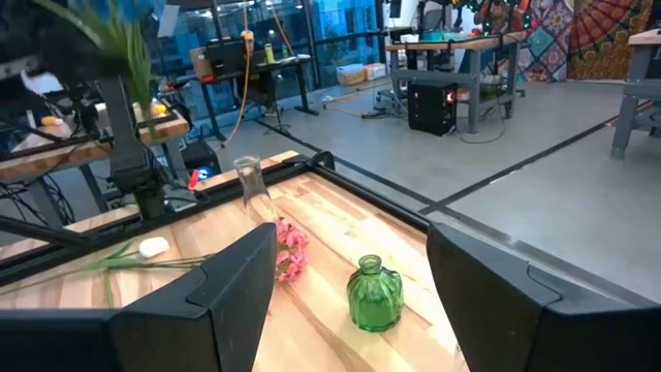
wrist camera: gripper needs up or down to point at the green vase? Down
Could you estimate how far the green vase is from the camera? 37.6 cm
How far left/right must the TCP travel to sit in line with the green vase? Right 4.1 cm
